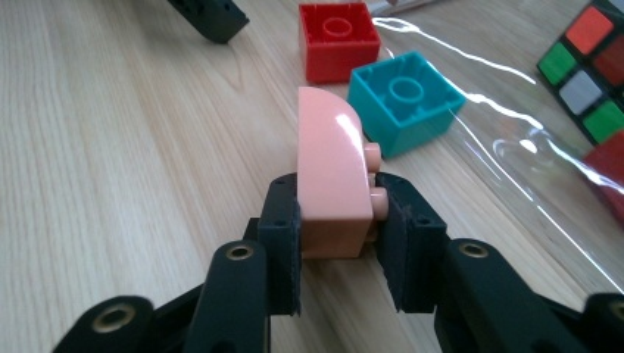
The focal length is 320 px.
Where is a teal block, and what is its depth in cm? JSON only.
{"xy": [405, 100], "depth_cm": 11.6}
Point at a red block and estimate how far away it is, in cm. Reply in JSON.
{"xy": [339, 40], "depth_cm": 13.7}
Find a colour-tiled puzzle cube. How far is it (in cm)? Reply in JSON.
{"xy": [587, 66], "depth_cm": 13.6}
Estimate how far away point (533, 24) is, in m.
0.185
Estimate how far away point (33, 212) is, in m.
0.111
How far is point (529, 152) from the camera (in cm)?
13.4
